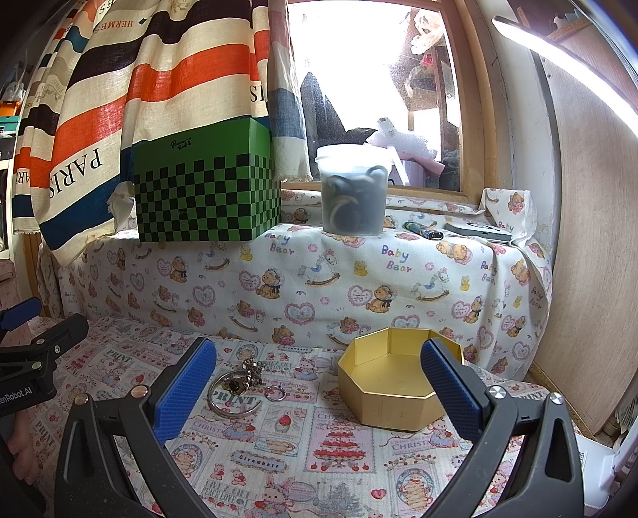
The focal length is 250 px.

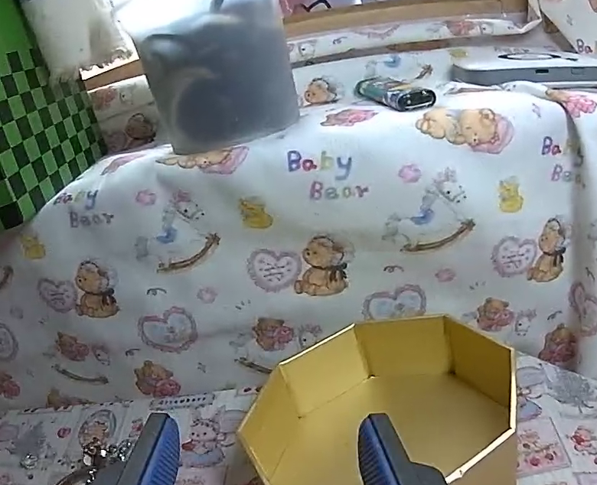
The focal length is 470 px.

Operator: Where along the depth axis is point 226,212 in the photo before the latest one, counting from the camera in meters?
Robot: 0.243
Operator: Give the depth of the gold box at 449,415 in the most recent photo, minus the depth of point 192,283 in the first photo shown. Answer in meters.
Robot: -0.085
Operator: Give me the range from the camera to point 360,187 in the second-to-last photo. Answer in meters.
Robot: 0.259
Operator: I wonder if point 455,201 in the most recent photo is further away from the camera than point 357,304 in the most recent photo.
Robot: no
